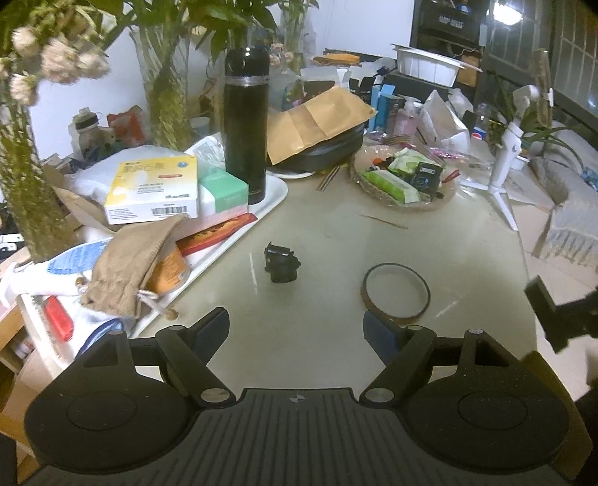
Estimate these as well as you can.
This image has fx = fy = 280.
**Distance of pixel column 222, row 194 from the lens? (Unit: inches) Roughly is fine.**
~14 in

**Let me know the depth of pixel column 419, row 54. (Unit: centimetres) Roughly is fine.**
~63 cm

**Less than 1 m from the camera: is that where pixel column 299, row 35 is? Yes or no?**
Yes

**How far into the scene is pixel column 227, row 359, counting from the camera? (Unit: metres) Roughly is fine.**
~0.25 m

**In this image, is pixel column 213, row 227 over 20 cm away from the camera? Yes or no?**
Yes

